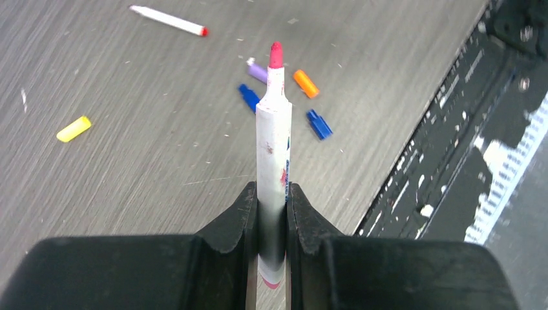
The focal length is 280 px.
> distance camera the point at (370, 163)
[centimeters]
30.3 cm
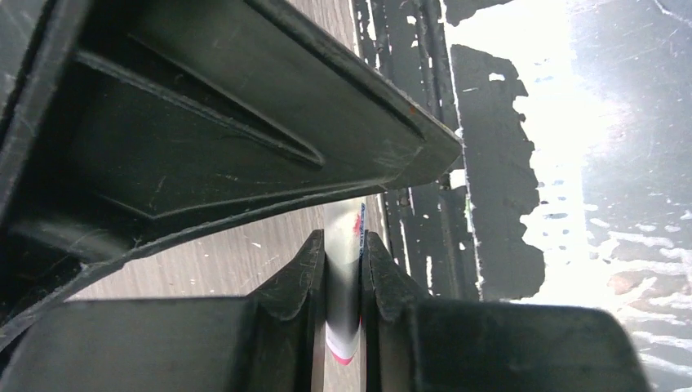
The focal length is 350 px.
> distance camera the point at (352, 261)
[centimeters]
10.9 cm
